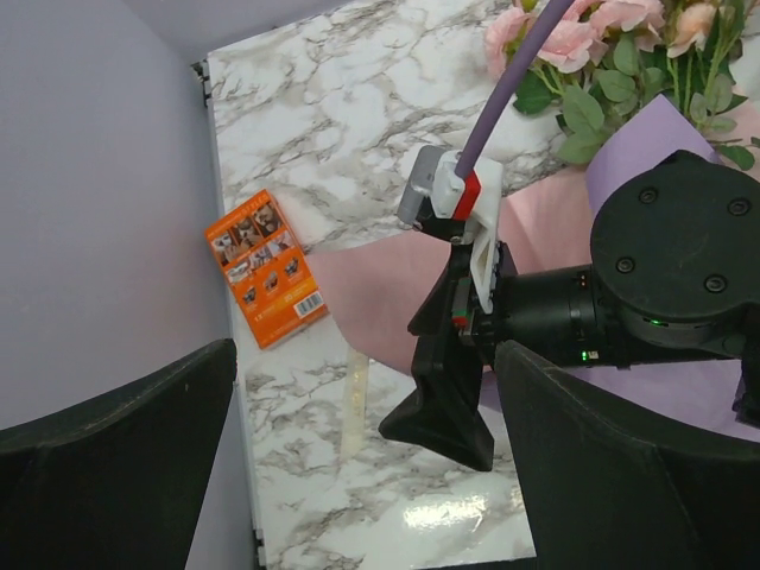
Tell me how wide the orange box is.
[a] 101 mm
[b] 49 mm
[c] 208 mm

[a] 101 mm

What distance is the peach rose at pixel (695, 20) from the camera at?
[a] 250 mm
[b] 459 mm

[b] 459 mm

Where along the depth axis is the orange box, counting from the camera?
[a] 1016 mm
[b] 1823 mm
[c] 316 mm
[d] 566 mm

[d] 566 mm

